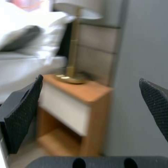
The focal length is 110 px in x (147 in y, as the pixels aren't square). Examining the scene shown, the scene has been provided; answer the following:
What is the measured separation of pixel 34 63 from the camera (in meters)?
0.73

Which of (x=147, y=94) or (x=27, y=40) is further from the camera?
(x=27, y=40)

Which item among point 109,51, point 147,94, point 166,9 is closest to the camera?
point 147,94

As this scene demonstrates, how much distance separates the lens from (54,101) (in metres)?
0.72

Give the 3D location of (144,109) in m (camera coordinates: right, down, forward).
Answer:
(0.372, 0.120, 0.706)

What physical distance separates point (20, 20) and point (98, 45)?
1.744ft

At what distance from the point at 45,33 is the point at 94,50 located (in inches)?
14.68

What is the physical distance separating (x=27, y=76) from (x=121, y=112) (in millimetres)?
643

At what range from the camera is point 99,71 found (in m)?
0.86

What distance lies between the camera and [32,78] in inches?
28.82

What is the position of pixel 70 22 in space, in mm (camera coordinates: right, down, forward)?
(-112, -375, 921)

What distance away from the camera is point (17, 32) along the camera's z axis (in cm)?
64.4

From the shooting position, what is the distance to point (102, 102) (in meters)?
0.71

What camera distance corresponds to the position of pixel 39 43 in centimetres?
81.2

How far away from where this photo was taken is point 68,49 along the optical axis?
38.66 inches

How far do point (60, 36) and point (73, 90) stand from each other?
0.43m

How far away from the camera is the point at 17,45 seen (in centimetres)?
71.0

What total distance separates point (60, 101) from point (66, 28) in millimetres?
508

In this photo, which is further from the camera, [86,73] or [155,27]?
[86,73]

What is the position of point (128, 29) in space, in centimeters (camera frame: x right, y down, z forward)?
(28.4, -26.2, 72.7)

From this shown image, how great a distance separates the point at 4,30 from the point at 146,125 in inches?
35.23

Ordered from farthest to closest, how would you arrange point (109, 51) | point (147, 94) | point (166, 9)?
point (109, 51) → point (166, 9) → point (147, 94)
